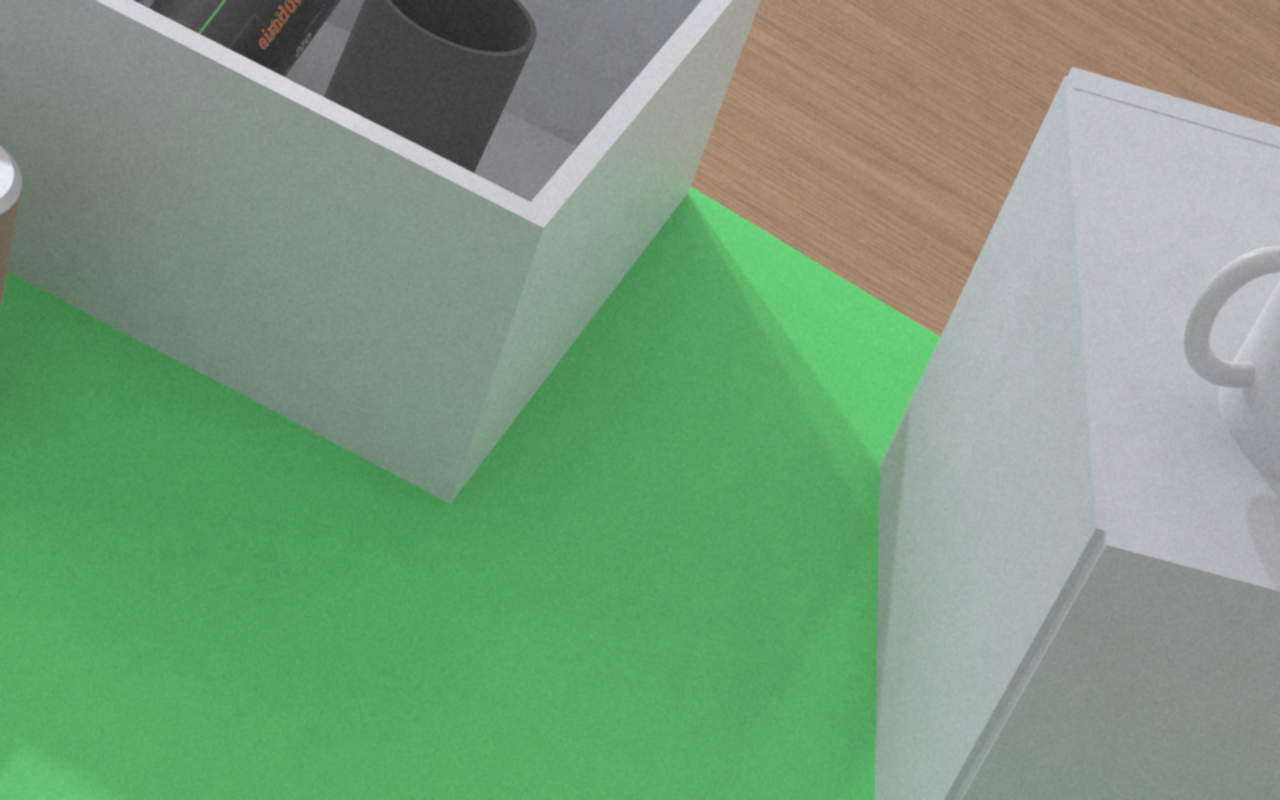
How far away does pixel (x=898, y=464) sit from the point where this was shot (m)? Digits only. 1.36
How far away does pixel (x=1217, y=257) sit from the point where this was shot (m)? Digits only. 1.17
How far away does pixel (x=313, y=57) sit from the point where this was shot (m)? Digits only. 1.51
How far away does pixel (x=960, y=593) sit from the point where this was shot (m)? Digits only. 1.18
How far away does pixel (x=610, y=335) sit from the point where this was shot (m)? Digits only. 1.41
